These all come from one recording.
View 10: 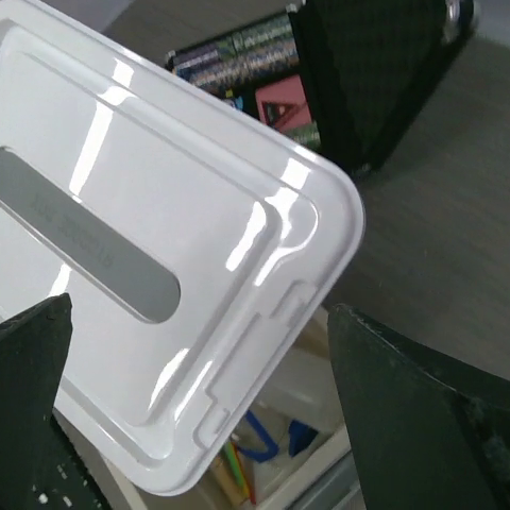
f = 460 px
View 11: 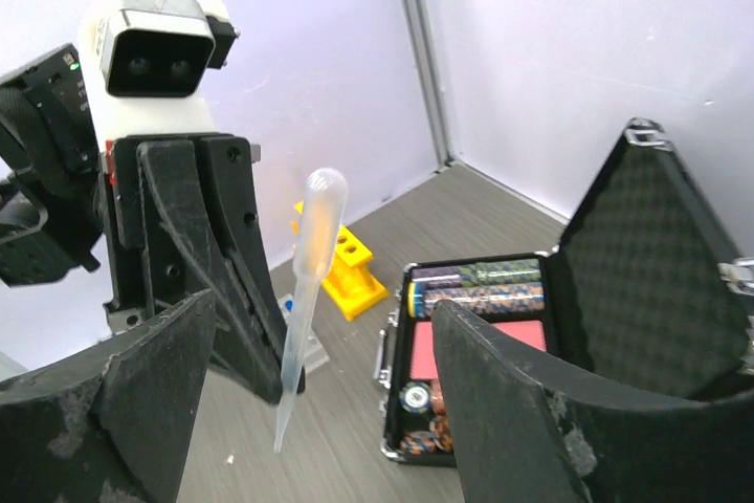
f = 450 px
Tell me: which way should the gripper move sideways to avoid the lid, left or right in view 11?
left
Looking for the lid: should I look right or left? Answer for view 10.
left
